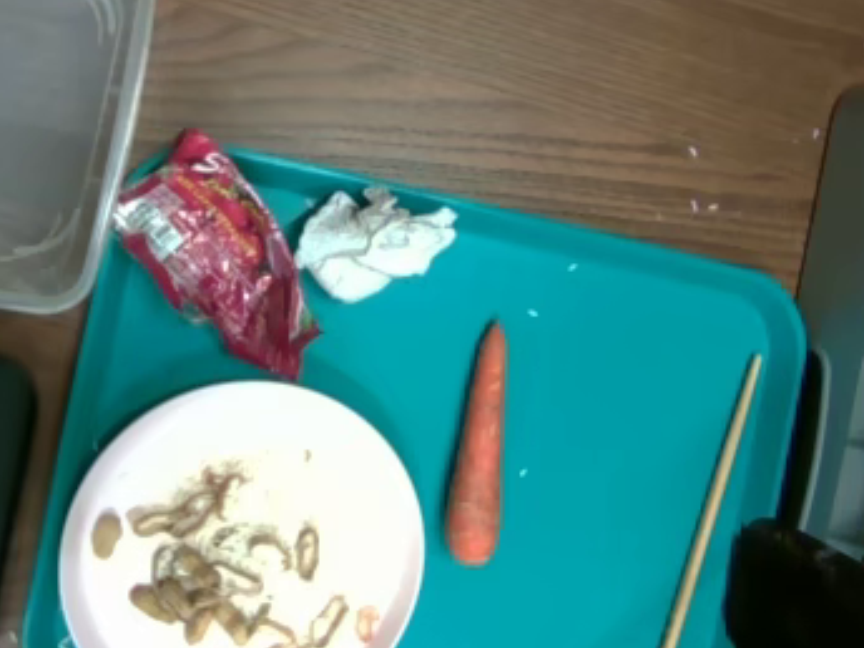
Prompt: Quick one: the red wrapper wider than 10 centimeters?
Response: no

Prompt: in the photo, does the plate at (264, 430) have to go down or up to get to the red wrapper?
Response: up

